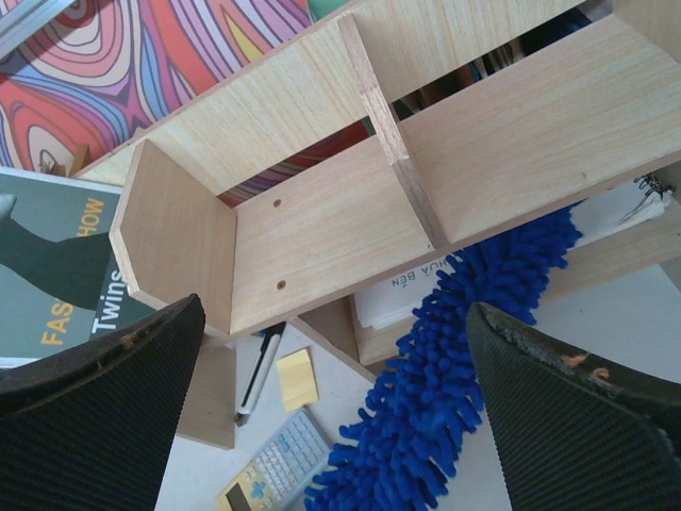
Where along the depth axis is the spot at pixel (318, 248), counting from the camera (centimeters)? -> Approx. 34.5 centimeters
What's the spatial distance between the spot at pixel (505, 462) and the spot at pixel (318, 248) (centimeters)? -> Approx. 24.6 centimeters
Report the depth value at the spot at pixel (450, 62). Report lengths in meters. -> Approx. 0.329 meters
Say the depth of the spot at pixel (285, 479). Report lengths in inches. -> Approx. 19.8 inches
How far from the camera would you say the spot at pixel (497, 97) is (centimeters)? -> Approx. 33.7 centimeters
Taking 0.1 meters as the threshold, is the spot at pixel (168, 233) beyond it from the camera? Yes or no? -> Yes
